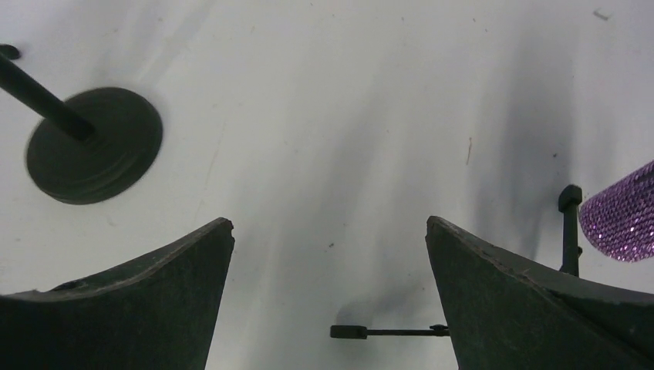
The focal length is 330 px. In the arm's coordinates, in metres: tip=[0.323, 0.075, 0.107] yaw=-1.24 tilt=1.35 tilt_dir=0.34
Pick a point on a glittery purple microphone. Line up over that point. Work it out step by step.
Glittery purple microphone: pixel (616, 213)
Spot straight below the gripper: (338, 270)
Offset right in the picture ~ 0.136 m
Offset up in the picture ~ 0.007 m
Picture right, in the arm's axes = (cos(yaw), sin(yaw)) = (cos(-1.24), sin(-1.24)) = (0.325, -0.946)
Picture up, in the arm's axes = (-sin(yaw), cos(yaw)) = (0.946, 0.325)
Move = offset right * picture right + offset up * picture up = 0.136 * (0.325, -0.946) + 0.007 * (0.946, 0.325) = (0.051, -0.126) m
New position = tip + move = (0.323, 0.075) + (0.051, -0.126) = (0.374, -0.051) m
Length of the move = sqrt(0.051**2 + (-0.126)**2) = 0.136 m
Already lined up (within 0.02 m)? 0.136 >= 0.02, so no
